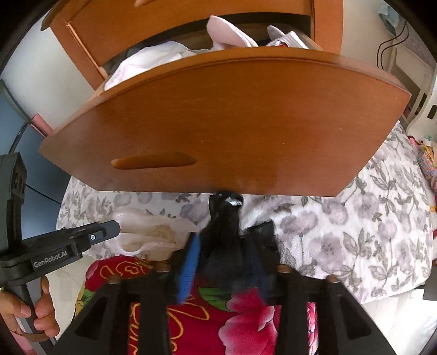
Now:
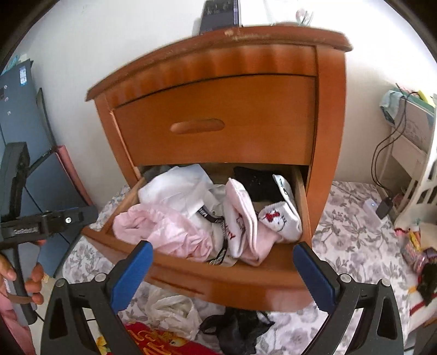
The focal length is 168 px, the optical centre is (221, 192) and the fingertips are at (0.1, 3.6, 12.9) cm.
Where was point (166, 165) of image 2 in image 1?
[133, 47]
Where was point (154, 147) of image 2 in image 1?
[117, 32]
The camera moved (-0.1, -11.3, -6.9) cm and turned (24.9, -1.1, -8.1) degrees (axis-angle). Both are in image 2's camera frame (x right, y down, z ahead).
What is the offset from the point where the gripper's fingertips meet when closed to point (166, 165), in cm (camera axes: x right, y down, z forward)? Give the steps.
Match in image 1: (133, 47)
Lens distortion: too large to triangulate
Depth ≈ 34.7 cm
Right of the camera ≈ -12.0 cm
Down from the camera ≈ -5.8 cm
Offset = (right, down, depth) − fingertips = (-12.0, -5.8, 34.7) − (0.1, 3.6, 12.9) = (-12.1, -9.4, 21.8) cm
If I closed now, would that point be between the fingertips? no
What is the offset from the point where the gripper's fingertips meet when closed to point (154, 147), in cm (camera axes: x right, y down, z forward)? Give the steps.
Match in image 1: (117, 32)
Lens distortion: too large to triangulate
Depth ≈ 31.1 cm
Right of the camera ≈ -13.6 cm
Down from the camera ≈ -9.1 cm
Offset = (right, down, depth) − fingertips = (-13.6, -9.1, 31.1) − (0.1, 3.6, 12.9) = (-13.7, -12.7, 18.2) cm
If I closed now, would that point be between the fingertips? no
